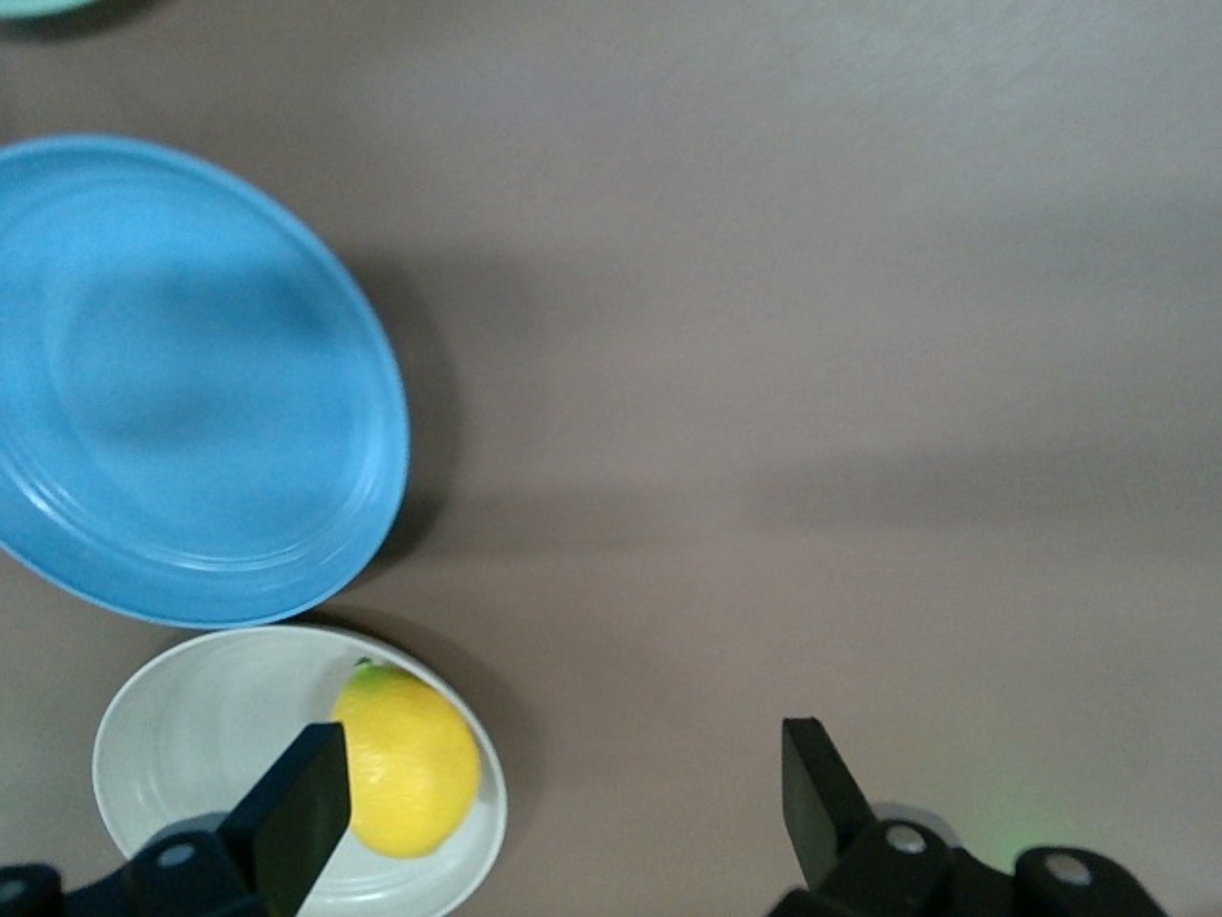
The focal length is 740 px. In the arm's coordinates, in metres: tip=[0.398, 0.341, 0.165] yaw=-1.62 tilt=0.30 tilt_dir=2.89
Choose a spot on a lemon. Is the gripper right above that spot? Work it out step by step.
Lemon: pixel (405, 763)
Spot straight below the gripper: (607, 454)
Gap right in the picture ≈ -0.086 m
Gap up in the picture ≈ -0.123 m
Picture right, in the arm's axes = (cos(yaw), sin(yaw)) = (cos(-1.62), sin(-1.62)) = (-0.049, -0.999)
Picture up, in the arm's axes = (-sin(yaw), cos(yaw)) = (0.999, -0.049)
Move = gap right × picture right + gap up × picture up = -0.086 × (-0.049, -0.999) + (-0.123) × (0.999, -0.049) = (-0.119, 0.092) m
Goal = tip + move = (0.398, 0.341) + (-0.119, 0.092) = (0.279, 0.433) m
Length of the move = √((-0.119)² + 0.092²) = 0.150 m
Lined up (within 0.02 m)? 0.150 ≥ 0.02, so no
